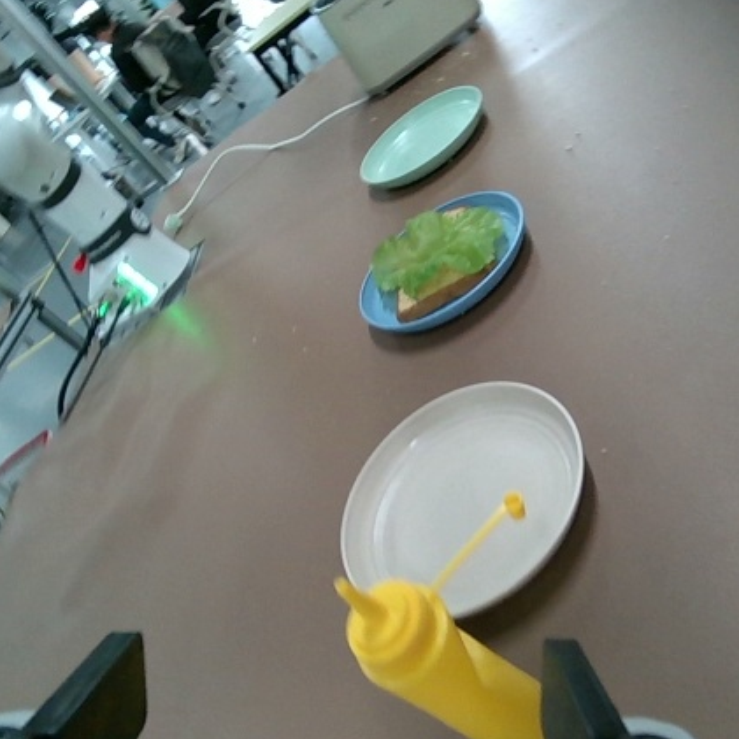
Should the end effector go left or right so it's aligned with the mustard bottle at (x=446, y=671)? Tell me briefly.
From what I can see, right.
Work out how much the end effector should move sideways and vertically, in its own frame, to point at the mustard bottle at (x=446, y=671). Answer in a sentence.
It's 3.5 cm right and 7.3 cm down.
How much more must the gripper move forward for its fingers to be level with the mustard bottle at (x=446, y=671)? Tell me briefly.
Approximately 12.7 cm.
